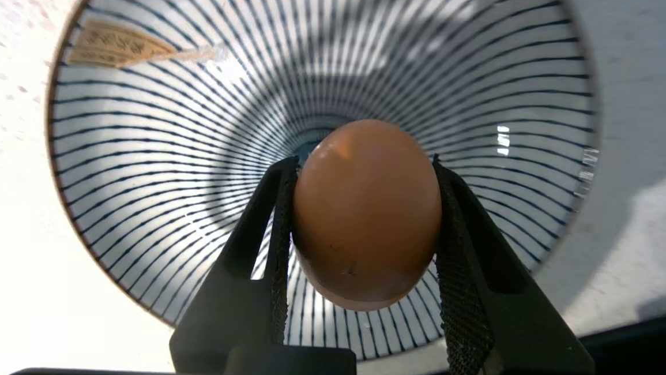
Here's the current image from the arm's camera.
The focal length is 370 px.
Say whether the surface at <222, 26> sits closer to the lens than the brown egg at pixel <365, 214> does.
No.
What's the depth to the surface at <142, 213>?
14.6 cm.
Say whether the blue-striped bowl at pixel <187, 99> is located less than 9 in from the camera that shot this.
Yes.
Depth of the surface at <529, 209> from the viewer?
16.5 cm.
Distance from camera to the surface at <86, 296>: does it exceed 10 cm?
Yes.
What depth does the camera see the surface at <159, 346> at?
20.7 cm.
